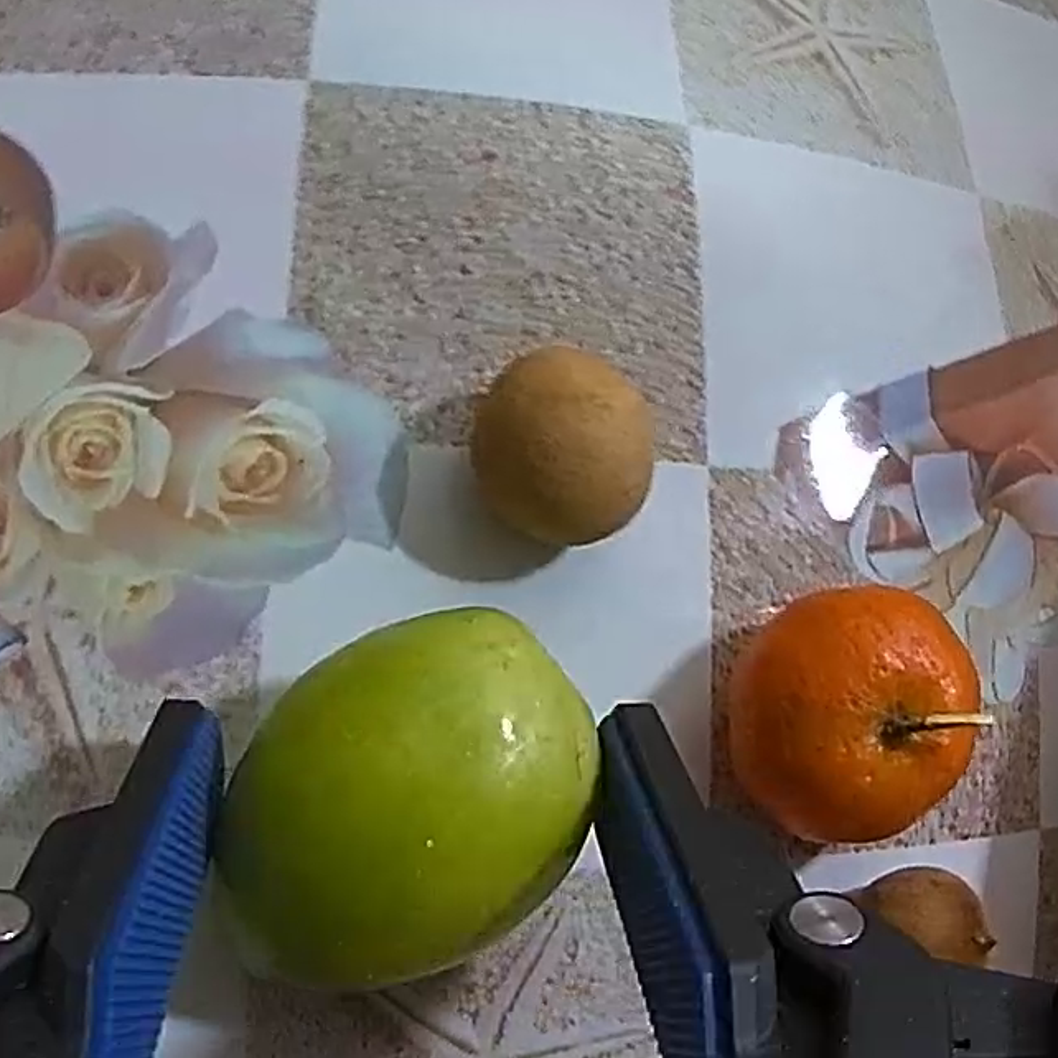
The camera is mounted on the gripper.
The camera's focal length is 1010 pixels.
Q: Is the small brown fruit @ (564,432) too wide to go between the gripper's fingers at their full opening of 4.5 cm?
A: no
Q: Where is the orange @ (839,684) relative to the small brown fruit @ (564,432) in the image, left or right?
A: right
Q: Moving the green apple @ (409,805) horizontally to reach the orange @ (839,684): right or left?
A: right
Q: When the green apple is moved to the small brown fruit @ (564,432), is the motion up or down in the image?
A: up
